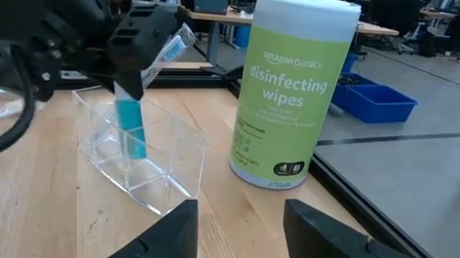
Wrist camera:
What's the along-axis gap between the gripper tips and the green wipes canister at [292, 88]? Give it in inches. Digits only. 9.0
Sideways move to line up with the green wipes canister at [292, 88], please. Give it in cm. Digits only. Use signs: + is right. +7.2
